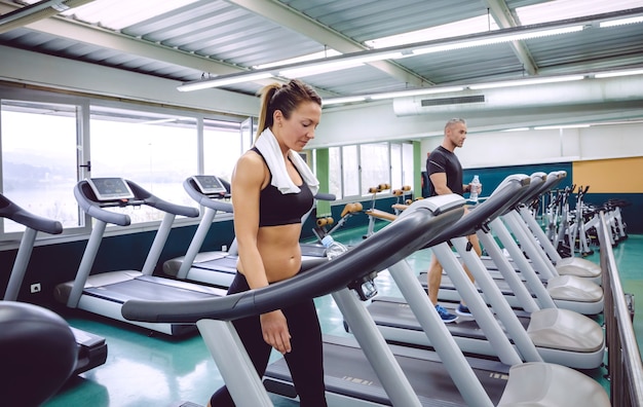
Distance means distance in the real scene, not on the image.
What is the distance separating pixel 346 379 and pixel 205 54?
4.70m

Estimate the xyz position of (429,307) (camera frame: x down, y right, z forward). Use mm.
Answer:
(390, 405, 1613)

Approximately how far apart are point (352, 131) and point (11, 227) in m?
5.55

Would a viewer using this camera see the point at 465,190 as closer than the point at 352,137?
Yes

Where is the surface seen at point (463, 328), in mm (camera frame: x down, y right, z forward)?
(899, 1024, 3105)

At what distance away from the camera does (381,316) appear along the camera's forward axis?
3.51 m

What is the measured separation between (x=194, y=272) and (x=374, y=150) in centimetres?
771

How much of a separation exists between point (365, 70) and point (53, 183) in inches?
178

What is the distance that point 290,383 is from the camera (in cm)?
241

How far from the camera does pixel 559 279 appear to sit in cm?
380

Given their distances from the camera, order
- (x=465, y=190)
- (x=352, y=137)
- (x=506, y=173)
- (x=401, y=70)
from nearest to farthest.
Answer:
(x=465, y=190)
(x=401, y=70)
(x=352, y=137)
(x=506, y=173)

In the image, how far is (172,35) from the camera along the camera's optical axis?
4891mm

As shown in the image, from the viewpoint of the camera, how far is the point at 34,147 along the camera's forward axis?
5.04m

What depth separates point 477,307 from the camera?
2.29 metres

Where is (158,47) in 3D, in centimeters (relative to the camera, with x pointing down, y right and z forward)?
(-187, -195, 518)

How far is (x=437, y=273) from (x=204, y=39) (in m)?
3.81

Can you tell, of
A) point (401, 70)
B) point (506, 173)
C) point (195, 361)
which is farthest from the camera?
point (506, 173)

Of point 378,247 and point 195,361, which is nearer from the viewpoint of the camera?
point 378,247

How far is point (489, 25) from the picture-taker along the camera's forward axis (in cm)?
464

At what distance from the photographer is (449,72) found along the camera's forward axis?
280 inches

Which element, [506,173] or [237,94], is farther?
[506,173]

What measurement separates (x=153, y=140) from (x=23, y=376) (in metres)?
6.77

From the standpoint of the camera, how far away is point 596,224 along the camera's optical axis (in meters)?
7.12
